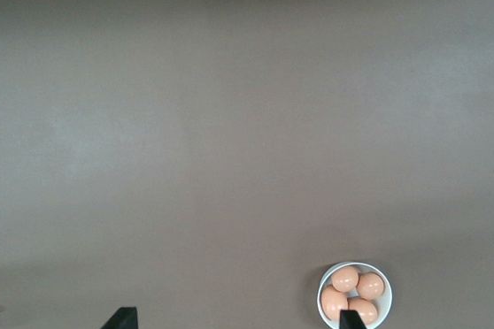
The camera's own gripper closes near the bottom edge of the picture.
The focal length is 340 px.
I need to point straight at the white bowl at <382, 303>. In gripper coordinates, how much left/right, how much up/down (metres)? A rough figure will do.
Move the gripper 0.20 metres right and 0.16 metres down.

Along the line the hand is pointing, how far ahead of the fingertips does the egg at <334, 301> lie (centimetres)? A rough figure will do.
35 centimetres or so.

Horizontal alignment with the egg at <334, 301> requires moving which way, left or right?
For the egg at <334, 301>, it's right.

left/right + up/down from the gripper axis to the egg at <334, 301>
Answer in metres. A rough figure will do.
To center the egg at <334, 301> on the tool axis, the gripper moves 0.12 metres right and 0.15 metres down.

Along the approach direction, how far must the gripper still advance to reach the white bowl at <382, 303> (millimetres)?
The white bowl at <382, 303>: 358 millimetres.

